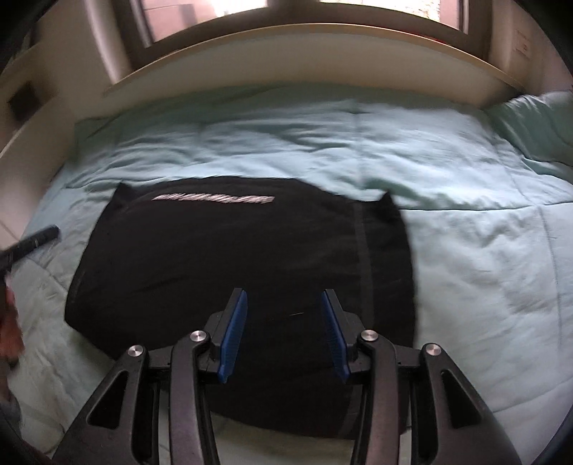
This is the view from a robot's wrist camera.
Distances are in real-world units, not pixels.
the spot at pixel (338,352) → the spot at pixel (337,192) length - 28.2 cm
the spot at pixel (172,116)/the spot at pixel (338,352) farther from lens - the spot at pixel (172,116)
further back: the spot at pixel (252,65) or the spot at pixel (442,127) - the spot at pixel (252,65)
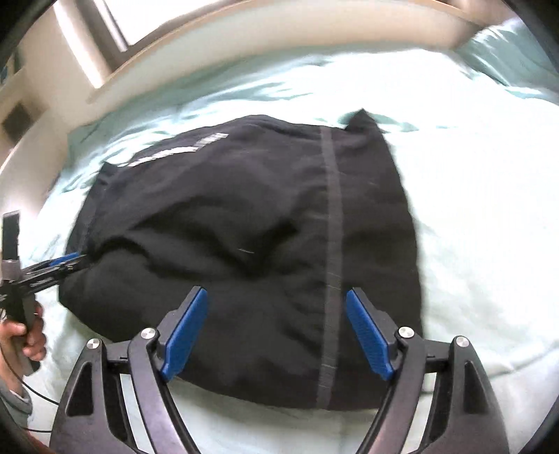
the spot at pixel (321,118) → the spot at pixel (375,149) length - 12.7 cm
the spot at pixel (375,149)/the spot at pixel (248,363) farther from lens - the spot at pixel (375,149)
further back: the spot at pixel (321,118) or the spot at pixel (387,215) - the spot at pixel (321,118)
